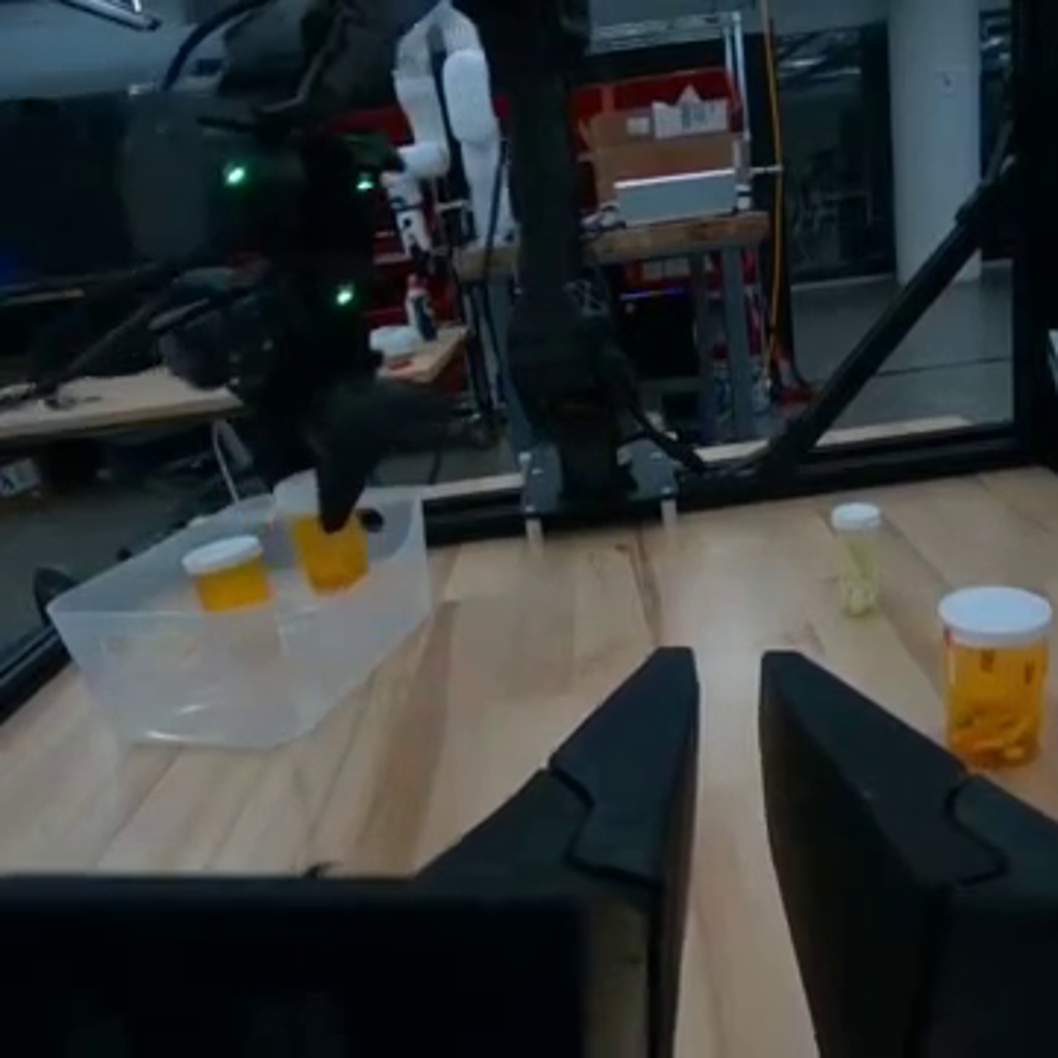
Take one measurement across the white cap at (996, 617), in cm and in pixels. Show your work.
Actual span ≈ 4.3 cm
Edge pixels: (941, 617), (1050, 617)
Apparent span = 1050 - 941 = 109 px
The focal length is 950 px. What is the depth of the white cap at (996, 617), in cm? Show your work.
Distance from the camera = focal length · actual span / apparent span = 950 · 4.3 / 109 = 37.5 cm
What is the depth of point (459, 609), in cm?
63.3
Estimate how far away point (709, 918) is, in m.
0.34
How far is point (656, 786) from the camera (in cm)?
7.3
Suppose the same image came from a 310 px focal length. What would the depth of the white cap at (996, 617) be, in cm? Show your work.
Distance from the camera = focal length · actual span / apparent span = 310 · 4.3 / 109 = 12.2 cm
